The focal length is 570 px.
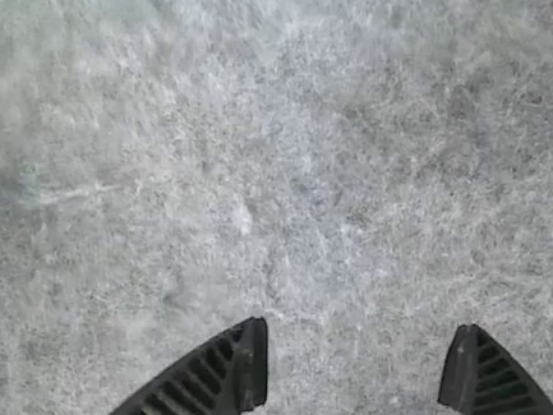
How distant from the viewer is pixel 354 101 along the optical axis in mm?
181

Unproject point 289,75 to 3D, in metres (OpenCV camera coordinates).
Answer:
(0.004, -0.041, 0.182)

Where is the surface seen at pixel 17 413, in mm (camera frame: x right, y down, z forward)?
(-93, 74, 210)

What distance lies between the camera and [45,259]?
200mm

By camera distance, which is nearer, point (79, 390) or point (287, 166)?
point (287, 166)

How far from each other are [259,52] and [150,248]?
7.3cm

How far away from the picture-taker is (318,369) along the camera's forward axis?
0.195 meters

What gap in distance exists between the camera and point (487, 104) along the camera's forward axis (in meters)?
0.176

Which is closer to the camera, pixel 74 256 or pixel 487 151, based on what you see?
pixel 487 151

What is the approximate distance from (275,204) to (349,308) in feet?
0.140

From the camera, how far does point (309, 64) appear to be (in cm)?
18.1

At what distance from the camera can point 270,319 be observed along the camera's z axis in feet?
0.639

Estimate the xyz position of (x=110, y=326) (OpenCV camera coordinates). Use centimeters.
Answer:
(-5.7, 4.1, 20.2)

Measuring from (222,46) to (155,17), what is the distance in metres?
0.022

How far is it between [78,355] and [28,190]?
0.193 feet

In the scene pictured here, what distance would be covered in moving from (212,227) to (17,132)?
0.228ft

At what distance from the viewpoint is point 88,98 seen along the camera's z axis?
191 millimetres

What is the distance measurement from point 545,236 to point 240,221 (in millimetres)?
99

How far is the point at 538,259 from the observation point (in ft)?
0.594

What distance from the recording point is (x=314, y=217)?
0.617 ft
